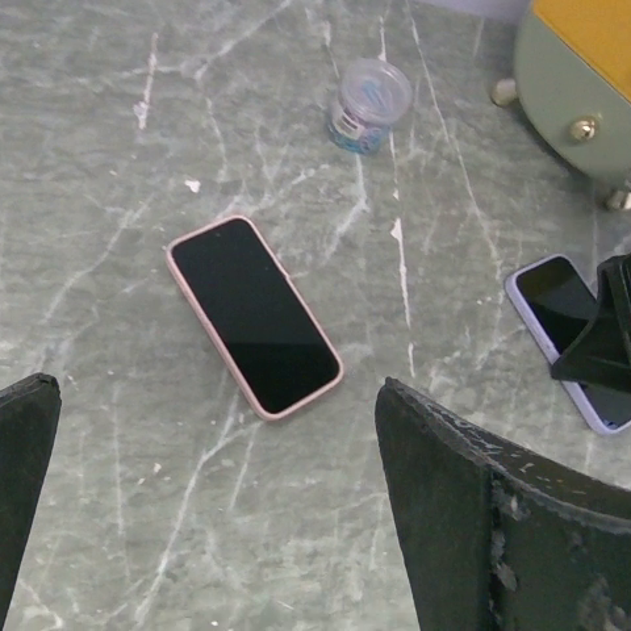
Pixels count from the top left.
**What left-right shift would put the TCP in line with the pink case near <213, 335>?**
1.3 centimeters to the left

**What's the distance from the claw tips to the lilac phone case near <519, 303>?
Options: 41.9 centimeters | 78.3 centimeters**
41.9 centimeters

